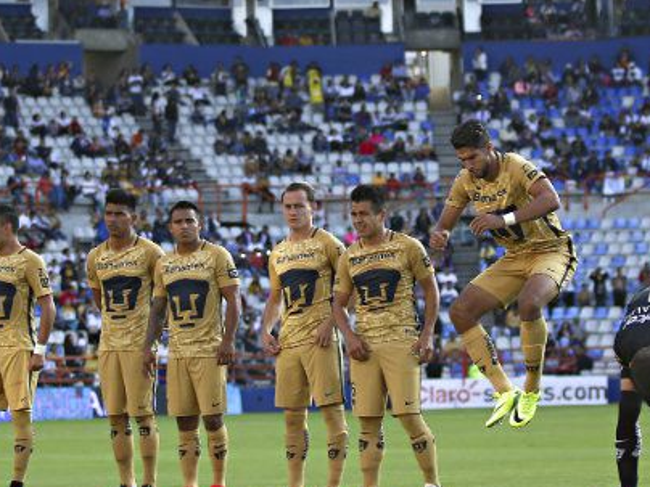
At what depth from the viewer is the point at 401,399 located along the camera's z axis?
1600 centimetres

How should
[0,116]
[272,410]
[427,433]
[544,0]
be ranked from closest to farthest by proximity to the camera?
[427,433] → [272,410] → [0,116] → [544,0]

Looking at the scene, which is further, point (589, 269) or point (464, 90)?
point (464, 90)

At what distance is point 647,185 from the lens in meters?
57.5

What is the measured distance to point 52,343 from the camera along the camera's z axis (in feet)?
150

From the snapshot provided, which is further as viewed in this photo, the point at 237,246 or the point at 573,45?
the point at 573,45

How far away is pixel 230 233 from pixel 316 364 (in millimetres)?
37823

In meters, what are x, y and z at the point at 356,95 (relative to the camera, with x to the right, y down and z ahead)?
(1.04, -4.92, 64.01)

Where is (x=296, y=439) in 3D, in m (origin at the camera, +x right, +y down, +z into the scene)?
(-0.25, 1.72, 16.87)

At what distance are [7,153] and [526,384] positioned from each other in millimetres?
42431

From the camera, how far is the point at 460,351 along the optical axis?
4803 centimetres

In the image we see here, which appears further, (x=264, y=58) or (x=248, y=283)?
(x=264, y=58)

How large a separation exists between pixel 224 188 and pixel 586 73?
14452 millimetres

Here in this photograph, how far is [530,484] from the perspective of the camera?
19746 millimetres

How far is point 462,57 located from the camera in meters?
67.2

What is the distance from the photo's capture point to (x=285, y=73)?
213 ft

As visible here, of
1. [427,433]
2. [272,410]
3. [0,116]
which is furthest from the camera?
[0,116]

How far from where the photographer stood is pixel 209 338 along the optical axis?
17.2 meters

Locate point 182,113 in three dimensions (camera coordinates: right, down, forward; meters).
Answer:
(-4.59, -4.20, 62.07)

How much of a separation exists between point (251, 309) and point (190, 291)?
106 feet

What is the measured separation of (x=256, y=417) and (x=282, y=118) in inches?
818

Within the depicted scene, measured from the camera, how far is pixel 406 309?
53.1 ft

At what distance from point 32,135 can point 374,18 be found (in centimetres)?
1614
